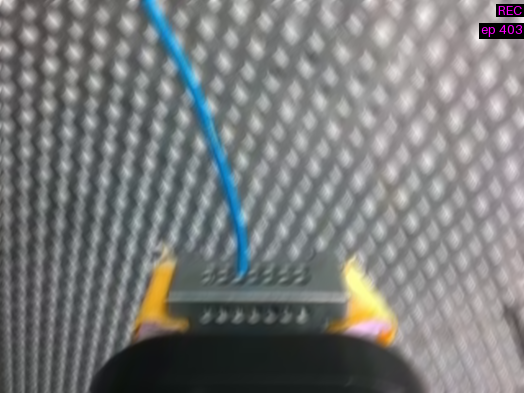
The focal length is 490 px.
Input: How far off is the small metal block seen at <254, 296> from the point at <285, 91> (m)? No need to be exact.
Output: approx. 0.19 meters
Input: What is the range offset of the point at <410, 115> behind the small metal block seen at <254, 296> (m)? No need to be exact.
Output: approx. 0.16 meters
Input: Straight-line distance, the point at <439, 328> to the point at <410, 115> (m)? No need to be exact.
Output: approx. 0.17 meters
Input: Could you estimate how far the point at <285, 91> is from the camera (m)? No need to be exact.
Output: approx. 0.27 meters
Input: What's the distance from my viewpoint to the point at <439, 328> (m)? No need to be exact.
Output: approx. 0.36 meters
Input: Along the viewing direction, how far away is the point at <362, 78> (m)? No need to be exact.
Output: approx. 0.26 meters
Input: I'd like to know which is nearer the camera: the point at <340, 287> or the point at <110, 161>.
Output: the point at <340, 287>
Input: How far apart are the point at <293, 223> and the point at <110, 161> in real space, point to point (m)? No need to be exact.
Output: approx. 0.13 meters
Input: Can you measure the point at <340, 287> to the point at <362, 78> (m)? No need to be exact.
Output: approx. 0.18 meters
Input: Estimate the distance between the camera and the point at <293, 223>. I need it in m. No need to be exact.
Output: approx. 0.33 meters
